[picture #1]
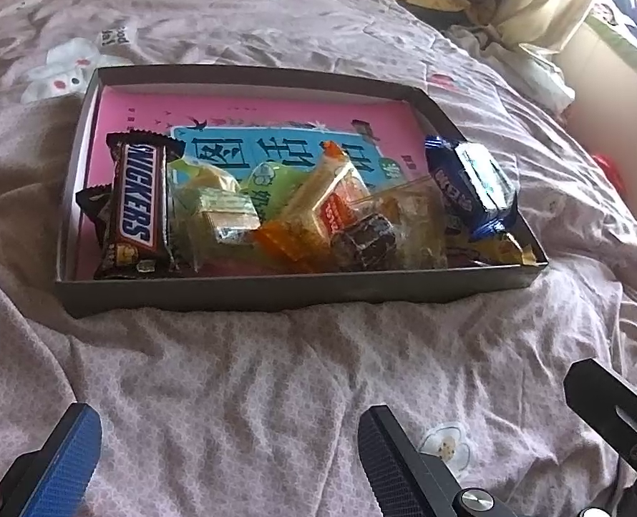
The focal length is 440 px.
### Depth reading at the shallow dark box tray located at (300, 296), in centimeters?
22.0

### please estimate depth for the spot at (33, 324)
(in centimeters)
16.4

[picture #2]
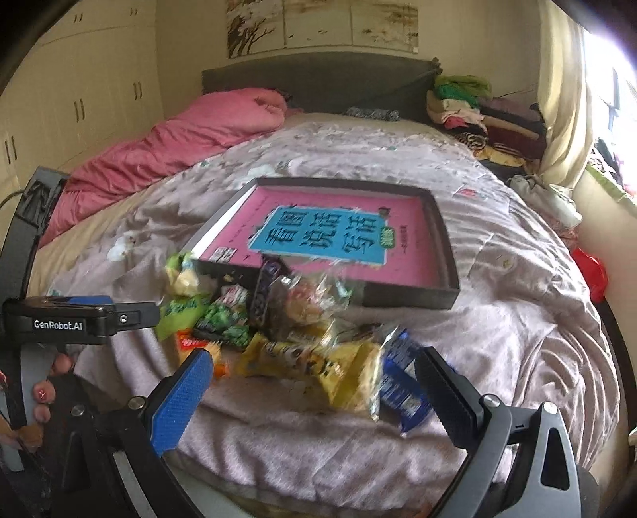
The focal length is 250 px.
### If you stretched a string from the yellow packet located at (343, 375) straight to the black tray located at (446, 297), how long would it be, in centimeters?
12.7

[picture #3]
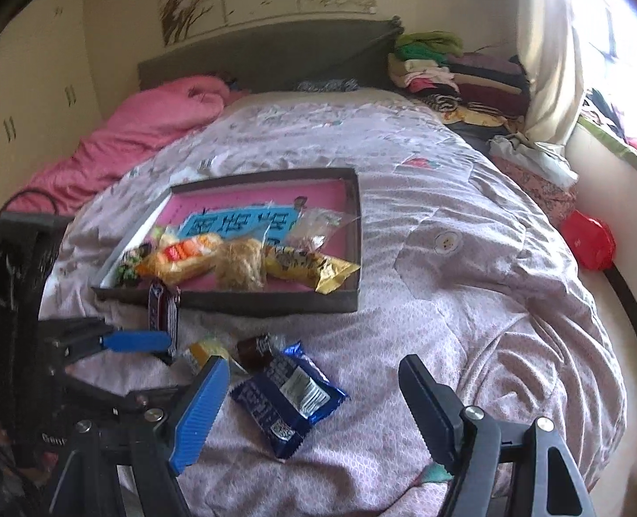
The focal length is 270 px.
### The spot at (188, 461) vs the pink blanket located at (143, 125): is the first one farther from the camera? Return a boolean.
False

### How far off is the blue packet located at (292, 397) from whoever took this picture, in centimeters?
15.3

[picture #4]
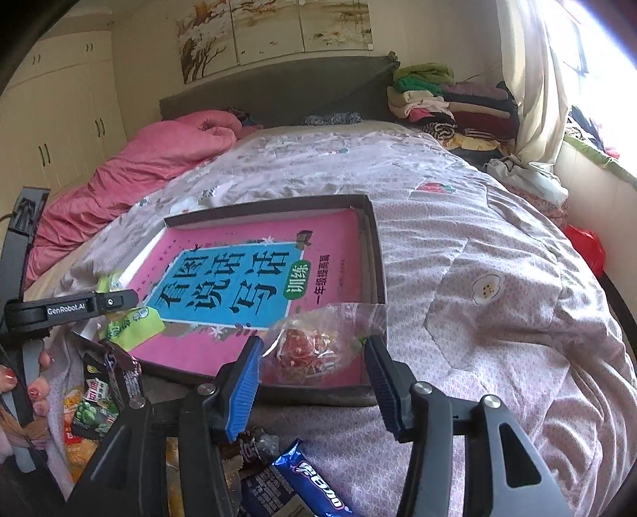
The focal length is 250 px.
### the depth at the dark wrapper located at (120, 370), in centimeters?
10.9

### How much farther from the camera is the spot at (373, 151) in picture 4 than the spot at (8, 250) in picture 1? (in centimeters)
41.1

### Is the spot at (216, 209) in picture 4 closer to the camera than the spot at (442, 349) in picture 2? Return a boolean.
False

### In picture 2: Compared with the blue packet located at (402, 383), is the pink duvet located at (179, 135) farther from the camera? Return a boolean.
True

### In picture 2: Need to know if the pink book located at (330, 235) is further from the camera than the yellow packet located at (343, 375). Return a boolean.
True

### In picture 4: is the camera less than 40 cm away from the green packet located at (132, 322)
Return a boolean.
True

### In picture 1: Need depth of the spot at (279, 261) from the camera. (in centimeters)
22.2

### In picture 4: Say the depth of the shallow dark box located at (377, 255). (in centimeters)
18.9

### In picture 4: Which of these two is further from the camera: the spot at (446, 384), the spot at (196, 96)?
spot at (196, 96)

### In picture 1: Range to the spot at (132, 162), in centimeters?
19.5

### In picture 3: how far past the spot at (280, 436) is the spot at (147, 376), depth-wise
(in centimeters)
4.8

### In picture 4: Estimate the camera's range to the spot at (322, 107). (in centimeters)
156.1

